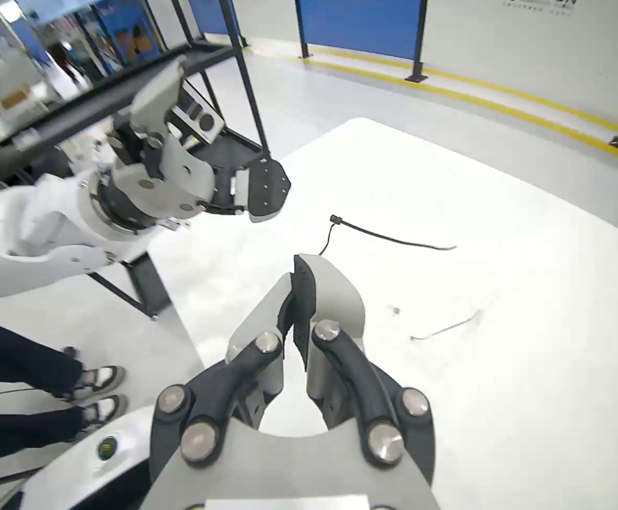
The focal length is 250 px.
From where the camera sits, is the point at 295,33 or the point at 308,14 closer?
the point at 308,14

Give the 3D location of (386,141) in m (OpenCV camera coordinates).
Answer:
(0.176, -0.256, 0.592)

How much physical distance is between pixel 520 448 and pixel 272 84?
3.038m

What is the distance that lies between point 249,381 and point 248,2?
13.118 ft

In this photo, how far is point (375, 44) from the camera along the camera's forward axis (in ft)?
7.007

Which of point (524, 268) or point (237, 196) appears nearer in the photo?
point (237, 196)

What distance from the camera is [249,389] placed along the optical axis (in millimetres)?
79

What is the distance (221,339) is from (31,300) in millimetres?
1517

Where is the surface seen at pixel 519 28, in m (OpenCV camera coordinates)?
(1.281, -1.374, 1.413)

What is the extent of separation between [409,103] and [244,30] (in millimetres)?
2583

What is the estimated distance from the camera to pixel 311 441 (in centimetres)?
6.0

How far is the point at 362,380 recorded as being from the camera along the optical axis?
7.2 cm

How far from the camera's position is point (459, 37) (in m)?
1.699

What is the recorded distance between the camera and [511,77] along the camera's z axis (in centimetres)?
162.6

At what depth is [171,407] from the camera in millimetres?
66

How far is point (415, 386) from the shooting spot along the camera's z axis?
0.285 meters

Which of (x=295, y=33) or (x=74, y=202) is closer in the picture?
(x=74, y=202)
